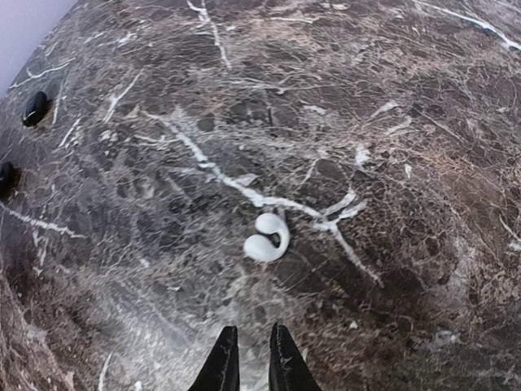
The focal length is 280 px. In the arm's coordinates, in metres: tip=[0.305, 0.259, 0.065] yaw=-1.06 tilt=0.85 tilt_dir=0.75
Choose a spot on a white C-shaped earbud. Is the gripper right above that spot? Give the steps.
White C-shaped earbud: pixel (259, 248)
Spot straight below the gripper: (279, 324)
Offset right in the picture ~ -0.009 m
Offset up in the picture ~ 0.043 m
Picture right, in the arm's axes = (cos(yaw), sin(yaw)) = (cos(-1.06), sin(-1.06)) = (0.489, -0.872)
Picture up, in the arm's axes = (-sin(yaw), cos(yaw)) = (0.872, 0.489)
Move = offset right * picture right + offset up * picture up = -0.009 * (0.489, -0.872) + 0.043 * (0.872, 0.489) = (0.033, 0.029) m
Goal = tip + move = (0.305, 0.259) + (0.033, 0.029) = (0.338, 0.288) m
Length of the move = sqrt(0.033**2 + 0.029**2) = 0.044 m
Lined up (within 0.02 m)? 0.044 >= 0.02, so no
